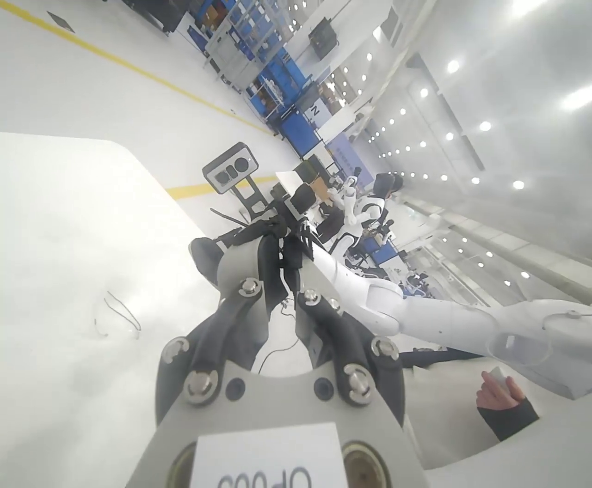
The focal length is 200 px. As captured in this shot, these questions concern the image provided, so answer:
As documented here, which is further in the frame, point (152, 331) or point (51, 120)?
point (51, 120)

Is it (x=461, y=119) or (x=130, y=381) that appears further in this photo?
(x=461, y=119)

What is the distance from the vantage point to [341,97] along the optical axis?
249.74 inches

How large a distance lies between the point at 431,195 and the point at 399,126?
95.25 inches

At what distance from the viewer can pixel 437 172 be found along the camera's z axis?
625.2cm

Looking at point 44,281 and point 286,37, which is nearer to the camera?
point 44,281

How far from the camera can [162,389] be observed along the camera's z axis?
0.063m

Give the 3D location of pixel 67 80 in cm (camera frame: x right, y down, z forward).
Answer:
(-148.0, -110.5, 140.6)

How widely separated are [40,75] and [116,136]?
452 mm

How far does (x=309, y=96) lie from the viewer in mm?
5532

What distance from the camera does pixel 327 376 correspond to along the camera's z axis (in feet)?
0.207

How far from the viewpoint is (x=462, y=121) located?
15.676ft

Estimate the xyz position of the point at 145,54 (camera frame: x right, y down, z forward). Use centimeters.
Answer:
(-164.5, -223.1, 244.3)

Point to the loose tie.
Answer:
(138,328)

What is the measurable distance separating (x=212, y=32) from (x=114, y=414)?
6578 mm

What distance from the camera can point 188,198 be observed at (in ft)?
5.804

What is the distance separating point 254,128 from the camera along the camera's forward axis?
459.2cm

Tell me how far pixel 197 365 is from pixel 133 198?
61.6 centimetres
